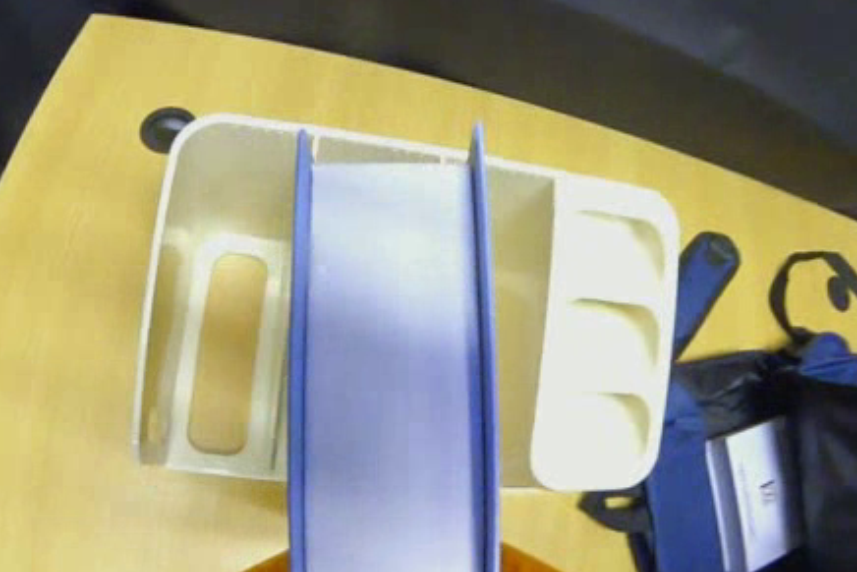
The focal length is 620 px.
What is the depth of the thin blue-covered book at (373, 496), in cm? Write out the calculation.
Physical size ≈ 3.9 cm
Edges: (287, 496), (498, 496)
Apparent size = 498 − 287 = 211 px
Distance = focal length × physical size / apparent size = 620 × 3.9 / 211 = 11.5 cm
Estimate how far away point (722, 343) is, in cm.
59.4
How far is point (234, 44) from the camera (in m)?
0.586
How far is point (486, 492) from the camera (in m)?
0.109
